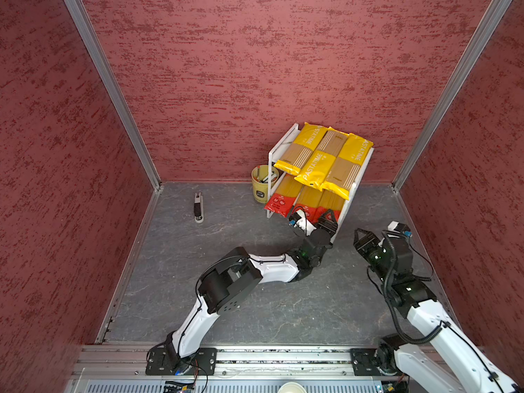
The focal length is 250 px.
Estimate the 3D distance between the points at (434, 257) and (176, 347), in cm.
98.9
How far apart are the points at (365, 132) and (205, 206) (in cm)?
75.9
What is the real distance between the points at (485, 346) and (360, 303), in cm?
37.4
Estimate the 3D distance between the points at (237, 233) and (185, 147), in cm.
44.2
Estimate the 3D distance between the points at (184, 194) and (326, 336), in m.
0.843
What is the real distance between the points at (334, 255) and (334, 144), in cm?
42.7
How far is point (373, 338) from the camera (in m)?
0.802
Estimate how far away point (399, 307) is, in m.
0.582
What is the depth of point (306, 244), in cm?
69.4
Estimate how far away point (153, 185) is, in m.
1.247
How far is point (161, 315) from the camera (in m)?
0.844
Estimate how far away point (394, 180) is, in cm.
125.8
